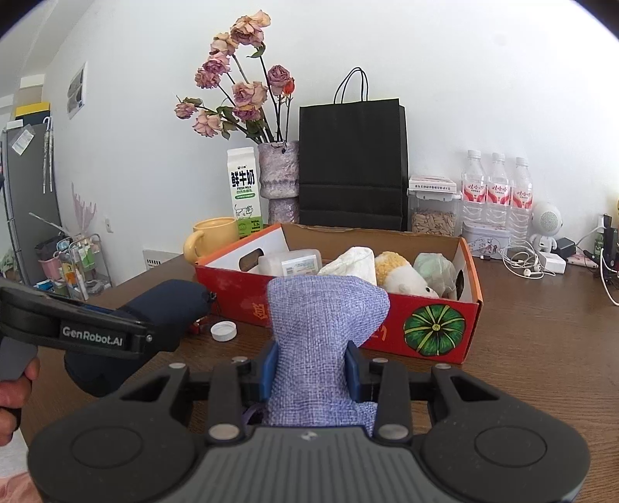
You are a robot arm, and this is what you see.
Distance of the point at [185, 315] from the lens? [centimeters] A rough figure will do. From the viewpoint of this photo, the point at [185, 315] is 21cm away.
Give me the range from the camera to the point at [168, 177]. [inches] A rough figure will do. The camera sees the point at [168, 177] at a depth of 41in.
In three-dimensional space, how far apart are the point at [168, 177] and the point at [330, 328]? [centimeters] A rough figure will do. From the point at [168, 177] to the point at [330, 328] it is 117cm.
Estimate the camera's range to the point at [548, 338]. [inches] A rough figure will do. The distance from the camera to the point at [548, 338] is 10in.
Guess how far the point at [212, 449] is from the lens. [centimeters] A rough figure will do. Measured from the camera, the point at [212, 449] is 5cm away.
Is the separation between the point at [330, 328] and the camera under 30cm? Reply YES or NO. YES
